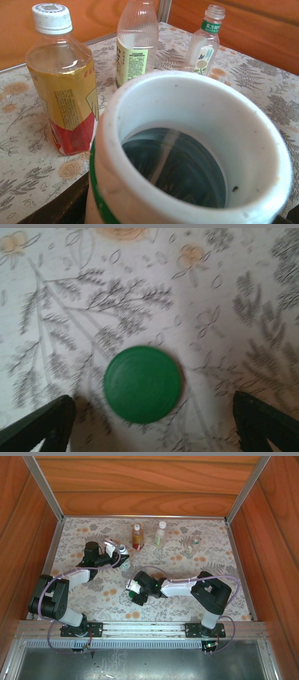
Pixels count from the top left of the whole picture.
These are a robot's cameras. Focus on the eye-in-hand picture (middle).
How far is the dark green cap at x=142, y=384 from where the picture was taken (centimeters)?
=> Maybe 9.7 cm.
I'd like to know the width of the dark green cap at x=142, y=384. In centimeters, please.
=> Close to 4.1 cm.
